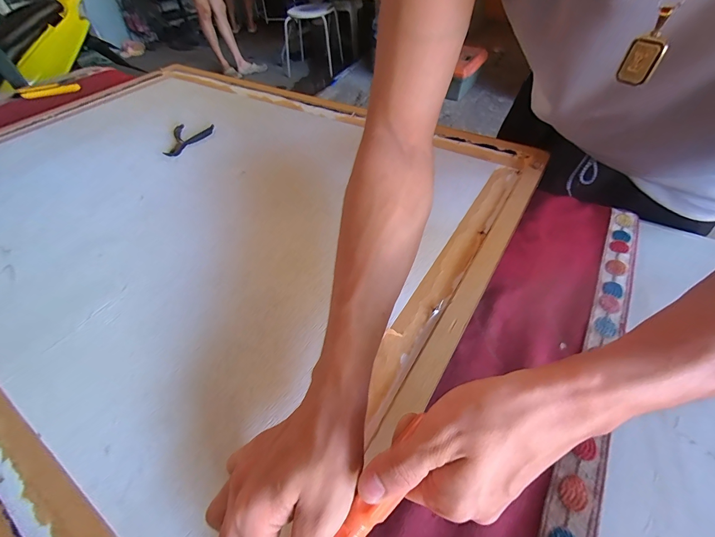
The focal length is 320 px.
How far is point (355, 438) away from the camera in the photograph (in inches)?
7.52

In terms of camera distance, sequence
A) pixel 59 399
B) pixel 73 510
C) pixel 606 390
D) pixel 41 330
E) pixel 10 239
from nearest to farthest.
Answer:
1. pixel 606 390
2. pixel 73 510
3. pixel 59 399
4. pixel 41 330
5. pixel 10 239

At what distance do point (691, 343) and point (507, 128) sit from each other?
0.533m

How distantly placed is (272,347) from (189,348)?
8.0cm

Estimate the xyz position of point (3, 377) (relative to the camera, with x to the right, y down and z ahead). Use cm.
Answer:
(-32.7, 10.1, 29.6)

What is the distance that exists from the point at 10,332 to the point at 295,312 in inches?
11.39

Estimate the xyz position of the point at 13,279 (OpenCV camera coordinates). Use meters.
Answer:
(-0.405, 0.013, 0.377)

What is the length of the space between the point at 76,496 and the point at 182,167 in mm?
438

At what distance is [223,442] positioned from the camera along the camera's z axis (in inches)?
10.11

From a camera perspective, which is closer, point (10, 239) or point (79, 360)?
point (79, 360)

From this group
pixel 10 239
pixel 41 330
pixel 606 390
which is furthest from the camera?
pixel 10 239

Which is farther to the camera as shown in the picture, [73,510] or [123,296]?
[123,296]

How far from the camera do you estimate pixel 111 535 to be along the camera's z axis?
0.219 m

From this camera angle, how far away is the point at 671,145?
269mm

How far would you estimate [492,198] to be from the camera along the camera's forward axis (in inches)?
17.56

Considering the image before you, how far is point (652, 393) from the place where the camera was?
0.152 metres

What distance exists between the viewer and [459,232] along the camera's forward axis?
0.404 meters

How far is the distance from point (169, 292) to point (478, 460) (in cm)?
33.7

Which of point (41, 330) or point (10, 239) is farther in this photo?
point (10, 239)

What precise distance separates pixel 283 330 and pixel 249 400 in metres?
0.071

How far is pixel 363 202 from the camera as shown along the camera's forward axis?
26.2cm

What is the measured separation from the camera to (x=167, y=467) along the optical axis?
0.246 m

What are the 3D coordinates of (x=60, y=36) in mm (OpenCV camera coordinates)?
(-1361, -1064, 1471)
